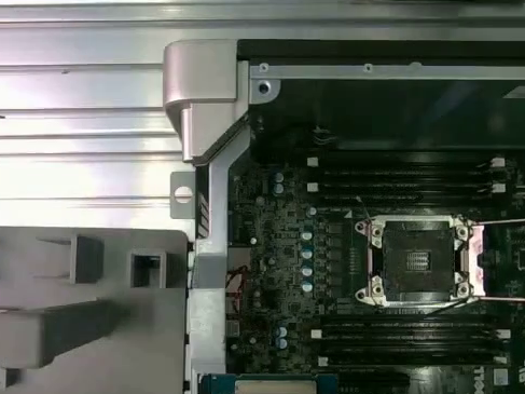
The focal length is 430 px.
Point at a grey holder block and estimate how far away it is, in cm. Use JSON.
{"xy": [29, 337], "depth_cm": 22.2}
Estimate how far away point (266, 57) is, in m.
0.203
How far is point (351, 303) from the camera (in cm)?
35.0
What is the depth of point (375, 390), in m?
0.346
